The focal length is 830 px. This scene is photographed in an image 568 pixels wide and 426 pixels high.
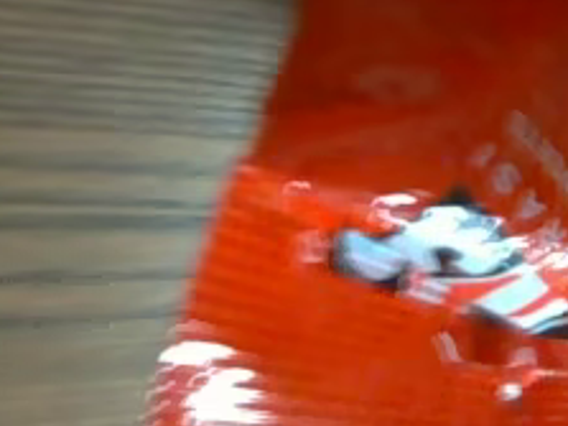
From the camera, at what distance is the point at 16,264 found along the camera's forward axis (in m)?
0.14

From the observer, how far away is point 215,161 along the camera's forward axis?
142mm

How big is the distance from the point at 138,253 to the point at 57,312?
0.02m

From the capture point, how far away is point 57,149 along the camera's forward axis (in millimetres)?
135

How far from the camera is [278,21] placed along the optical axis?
13.2 cm

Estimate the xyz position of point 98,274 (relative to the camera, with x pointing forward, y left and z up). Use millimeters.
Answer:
(148, 30, -10)

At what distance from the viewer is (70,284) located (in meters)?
0.15

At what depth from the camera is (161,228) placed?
0.15 m

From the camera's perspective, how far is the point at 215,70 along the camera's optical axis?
13.4 centimetres

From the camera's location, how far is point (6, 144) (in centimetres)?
13.2

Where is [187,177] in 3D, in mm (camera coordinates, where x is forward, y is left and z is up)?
(142, 15, 6)

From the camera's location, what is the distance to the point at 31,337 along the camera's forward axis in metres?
0.15

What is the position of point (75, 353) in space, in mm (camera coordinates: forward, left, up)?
(155, 36, -25)
